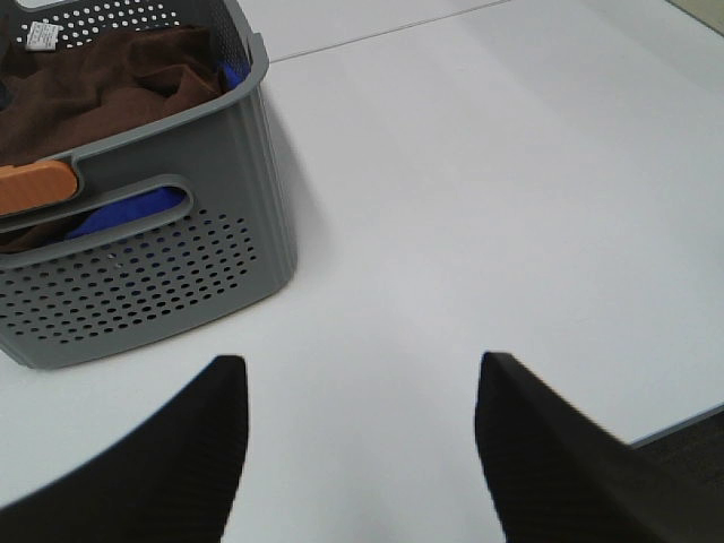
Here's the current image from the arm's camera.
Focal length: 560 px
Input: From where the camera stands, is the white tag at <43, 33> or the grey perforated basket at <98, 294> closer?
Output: The grey perforated basket
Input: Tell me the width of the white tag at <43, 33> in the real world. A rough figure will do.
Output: 0.03 m
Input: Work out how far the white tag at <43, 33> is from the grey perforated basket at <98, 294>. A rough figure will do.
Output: 0.33 m
